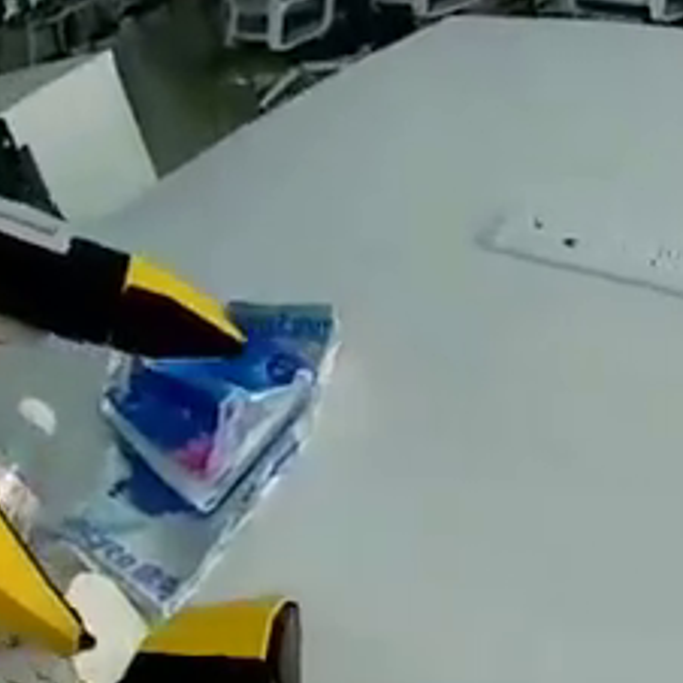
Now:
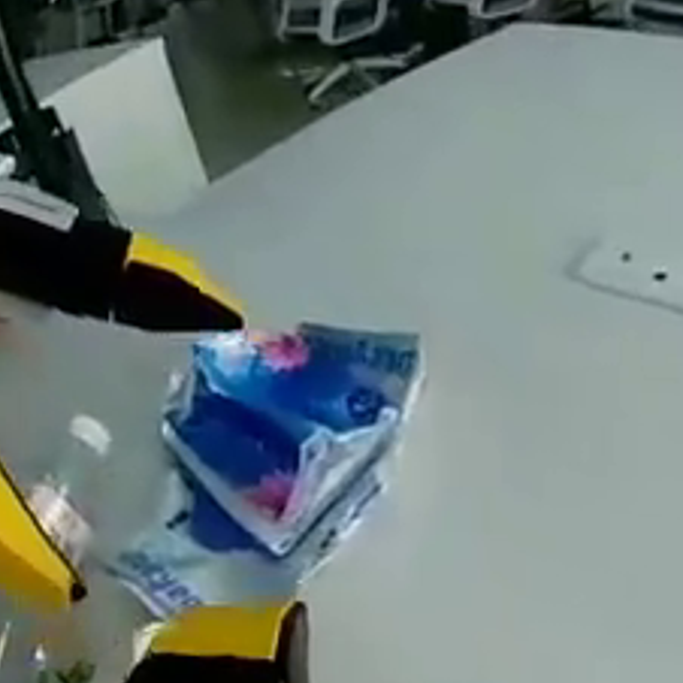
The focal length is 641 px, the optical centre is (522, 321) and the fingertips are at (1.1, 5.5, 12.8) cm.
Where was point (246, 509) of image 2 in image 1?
[176, 472]
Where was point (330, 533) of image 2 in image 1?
[251, 489]
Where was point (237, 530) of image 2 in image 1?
[168, 493]
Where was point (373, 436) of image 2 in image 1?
[289, 396]
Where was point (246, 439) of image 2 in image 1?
[175, 409]
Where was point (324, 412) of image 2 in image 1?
[244, 376]
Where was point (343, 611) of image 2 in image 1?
[297, 584]
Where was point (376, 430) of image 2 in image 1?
[291, 390]
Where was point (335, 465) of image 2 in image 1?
[254, 425]
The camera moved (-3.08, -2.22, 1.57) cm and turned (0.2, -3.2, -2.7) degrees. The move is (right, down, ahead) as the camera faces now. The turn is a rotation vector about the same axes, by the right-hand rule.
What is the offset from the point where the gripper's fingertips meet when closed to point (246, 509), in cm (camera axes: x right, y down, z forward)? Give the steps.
Match in image 1: (176, 472)
Lens distortion: significant, but it mostly cancels in the depth
With the camera's turn undone = (176, 472) rotated by (-0.2, 3.2, 2.7) degrees = (214, 455)
Disparity in y = 455 − 509 = -54 px
Pixels from centre = 455 − 321 = 134 px
Depth = (focal length × move down − pixels from centre × move ahead) / disparity = (641 × (-2.22) − 134 × 1.57) / (-54) = (-1423.02 − 210.38) / (-54) = -1633.4 / (-54) = 30.2 cm
Right of the camera ≈ -14.4 cm
Down from the camera ≈ 9.8 cm
From the fingertips = (right, down, depth) − fingertips = (-14.4, 9.8, 30.2) − (1.1, 5.5, 12.8) = (-15.5, 4.3, 17.4) cm
Would the fingertips close on that exact spot? no
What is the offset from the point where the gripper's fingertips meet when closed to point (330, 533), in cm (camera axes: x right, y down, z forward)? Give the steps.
Match in image 1: (251, 489)
Lens distortion: significant, but it mostly cancels in the depth
With the camera's turn undone = (251, 489) rotated by (-0.2, 3.2, 2.7) degrees = (285, 476)
Disparity in y = 476 − 533 = -57 px
Pixels from centre = 476 − 321 = 155 px
Depth = (focal length × move down − pixels from centre × move ahead) / disparity = (641 × (-2.22) − 155 × 1.57) / (-57) = (-1423.02 − 243.35) / (-57) = -1666.37 / (-57) = 29.2 cm
Right of the camera ≈ -9.4 cm
Down from the camera ≈ 10.4 cm
From the fingertips = (right, down, depth) − fingertips = (-9.4, 10.4, 29.2) − (1.1, 5.5, 12.8) = (-10.5, 4.9, 16.4) cm
Would the fingertips close on that exact spot? no
